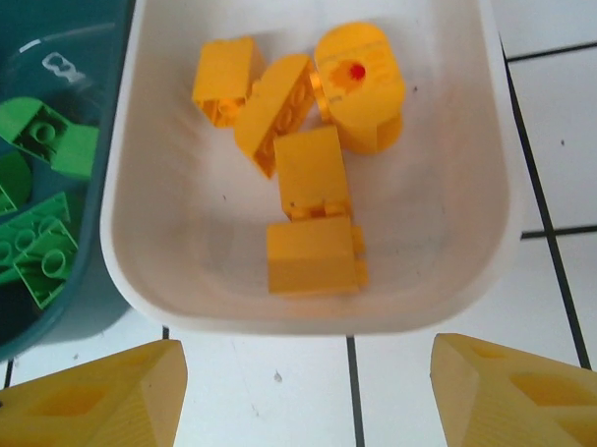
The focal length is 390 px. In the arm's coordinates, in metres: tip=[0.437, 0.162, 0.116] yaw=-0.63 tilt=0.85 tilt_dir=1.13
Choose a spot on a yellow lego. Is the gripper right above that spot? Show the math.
Yellow lego: at (231, 64)
Spot straight below the gripper: (351, 360)
Gap right in the picture ≈ -0.050 m
Gap up in the picture ≈ 0.152 m
Picture right, in the arm's axes = (cos(yaw), sin(yaw)) = (cos(-0.63), sin(-0.63)) = (0.808, -0.589)
Picture up, in the arm's axes = (-sin(yaw), cos(yaw)) = (0.589, 0.808)
Move = gap right · picture right + gap up · picture up = -0.050 · (0.808, -0.589) + 0.152 · (0.589, 0.808) = (0.049, 0.152) m
Goal = tip + move = (0.437, 0.162) + (0.049, 0.152) = (0.486, 0.314) m
Length of the move = √(0.049² + 0.152²) = 0.160 m
Lined up (within 0.02 m)? 0.160 ≥ 0.02, so no
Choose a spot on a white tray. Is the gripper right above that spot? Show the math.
White tray: at (187, 211)
Spot straight below the gripper: (351, 360)
Gap right in the picture ≈ -0.083 m
Gap up in the picture ≈ 0.078 m
Picture right, in the arm's axes = (cos(yaw), sin(yaw)) = (cos(-0.63), sin(-0.63)) = (0.808, -0.589)
Picture up, in the arm's axes = (-sin(yaw), cos(yaw)) = (0.589, 0.808)
Move = gap right · picture right + gap up · picture up = -0.083 · (0.808, -0.589) + 0.078 · (0.589, 0.808) = (-0.021, 0.112) m
Goal = tip + move = (0.437, 0.162) + (-0.021, 0.112) = (0.416, 0.274) m
Length of the move = √((-0.021)² + 0.112²) = 0.114 m
Lined up (within 0.02 m)? 0.114 ≥ 0.02, so no
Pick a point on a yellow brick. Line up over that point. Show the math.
Yellow brick: at (312, 252)
Spot straight below the gripper: (351, 360)
Gap right in the picture ≈ -0.010 m
Gap up in the picture ≈ 0.045 m
Picture right, in the arm's axes = (cos(yaw), sin(yaw)) = (cos(-0.63), sin(-0.63)) = (0.808, -0.589)
Picture up, in the arm's axes = (-sin(yaw), cos(yaw)) = (0.589, 0.808)
Move = gap right · picture right + gap up · picture up = -0.010 · (0.808, -0.589) + 0.045 · (0.589, 0.808) = (0.018, 0.042) m
Goal = tip + move = (0.437, 0.162) + (0.018, 0.042) = (0.455, 0.204) m
Length of the move = √(0.018² + 0.042²) = 0.046 m
Lined up before moving (within 0.02 m)? 0.046 ≥ 0.02, so no
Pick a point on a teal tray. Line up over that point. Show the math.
Teal tray: at (56, 29)
Spot straight below the gripper: (351, 360)
Gap right in the picture ≈ -0.198 m
Gap up in the picture ≈ 0.232 m
Picture right, in the arm's axes = (cos(yaw), sin(yaw)) = (cos(-0.63), sin(-0.63)) = (0.808, -0.589)
Picture up, in the arm's axes = (-sin(yaw), cos(yaw)) = (0.589, 0.808)
Move = gap right · picture right + gap up · picture up = -0.198 · (0.808, -0.589) + 0.232 · (0.589, 0.808) = (-0.023, 0.304) m
Goal = tip + move = (0.437, 0.162) + (-0.023, 0.304) = (0.414, 0.466) m
Length of the move = √((-0.023)² + 0.304²) = 0.305 m
Lined up before moving (within 0.02 m)? 0.305 ≥ 0.02, so no
